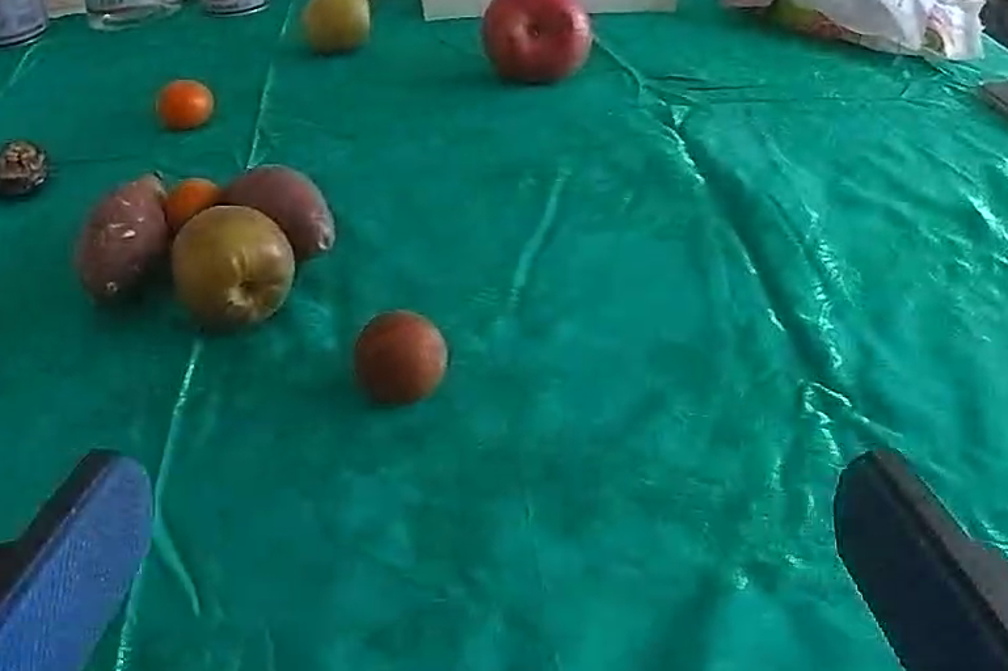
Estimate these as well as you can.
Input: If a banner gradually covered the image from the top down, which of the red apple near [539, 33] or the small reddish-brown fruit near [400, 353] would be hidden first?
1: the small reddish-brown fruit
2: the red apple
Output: 2
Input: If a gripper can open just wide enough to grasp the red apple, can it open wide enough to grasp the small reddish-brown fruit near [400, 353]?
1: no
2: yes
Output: 2
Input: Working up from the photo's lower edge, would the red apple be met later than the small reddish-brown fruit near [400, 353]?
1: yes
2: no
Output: 1
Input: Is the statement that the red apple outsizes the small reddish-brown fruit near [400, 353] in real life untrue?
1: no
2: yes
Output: 1
